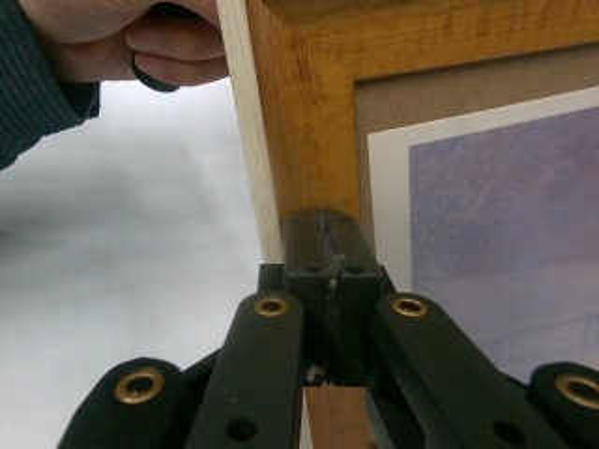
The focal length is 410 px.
Depth estimate for the point at (356, 279), please. Answer in a sentence.

Looking through the camera, the point at (356, 279) is about 79 millimetres away.

Find the depth of the point at (88, 126). Answer in a sentence.

Seen from the camera, the point at (88, 126) lies at a depth of 350 millimetres.

What depth does the camera see the point at (167, 202) at? Answer in a sentence.

The range from the camera to the point at (167, 202) is 289 millimetres.

I'm trying to figure out how much farther back the point at (145, 350) is than the point at (405, 47). Any idea? Answer in a sentence.

From the camera, the point at (145, 350) is more distant than the point at (405, 47) by 83 millimetres.

From the camera's point of view, is the point at (175, 264) or the point at (438, 240) farther away? Answer in a sentence.

In terms of distance to the camera, between the point at (438, 240) and the point at (175, 264) the larger belongs to the point at (175, 264).

how far away is the point at (167, 202) from the point at (438, 240)
Answer in a sentence.

The 3D distance between the point at (438, 240) and the point at (167, 202) comes to 196 millimetres.

